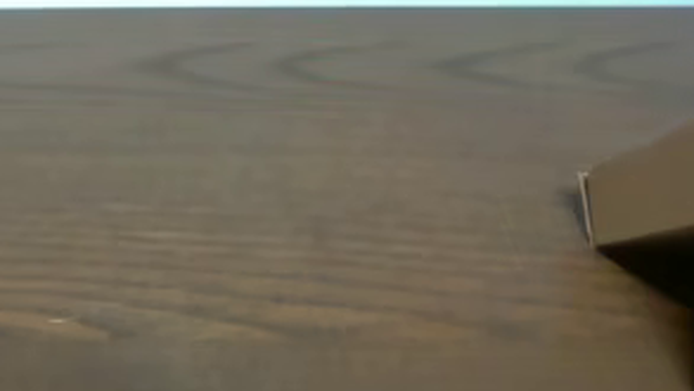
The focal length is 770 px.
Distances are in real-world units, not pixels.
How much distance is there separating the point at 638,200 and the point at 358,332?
0.13 meters

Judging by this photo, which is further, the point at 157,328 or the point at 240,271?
the point at 240,271

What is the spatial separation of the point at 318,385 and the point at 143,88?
260 mm

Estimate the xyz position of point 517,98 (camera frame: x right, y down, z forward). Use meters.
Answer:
(0.103, -0.060, 0.514)

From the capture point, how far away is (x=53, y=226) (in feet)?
1.20

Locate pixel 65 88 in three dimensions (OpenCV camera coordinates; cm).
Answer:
(-18.2, -7.0, 47.8)

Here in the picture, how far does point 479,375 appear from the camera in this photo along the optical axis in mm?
320

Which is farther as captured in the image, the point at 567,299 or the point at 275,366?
the point at 567,299

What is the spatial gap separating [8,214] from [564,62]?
38.0cm

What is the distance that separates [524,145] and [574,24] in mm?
185

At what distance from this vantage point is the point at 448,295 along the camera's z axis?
0.36 m

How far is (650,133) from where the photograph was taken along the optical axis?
0.49m

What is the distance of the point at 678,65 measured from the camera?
56.7cm

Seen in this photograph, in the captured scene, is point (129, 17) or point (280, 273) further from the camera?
point (129, 17)

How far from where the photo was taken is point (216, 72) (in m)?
0.51

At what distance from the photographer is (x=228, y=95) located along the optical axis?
486 mm

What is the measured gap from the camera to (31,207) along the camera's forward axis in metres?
0.38

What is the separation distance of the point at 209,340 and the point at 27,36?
329 mm

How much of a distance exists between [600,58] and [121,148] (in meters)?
0.34

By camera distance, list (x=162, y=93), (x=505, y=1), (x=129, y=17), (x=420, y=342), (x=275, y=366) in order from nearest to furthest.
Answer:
(x=275, y=366) < (x=420, y=342) < (x=162, y=93) < (x=129, y=17) < (x=505, y=1)

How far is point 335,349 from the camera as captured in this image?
32.2 centimetres

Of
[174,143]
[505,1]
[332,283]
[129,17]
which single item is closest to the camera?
[332,283]

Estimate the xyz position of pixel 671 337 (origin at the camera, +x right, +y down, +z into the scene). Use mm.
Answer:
(134, 61, 352)
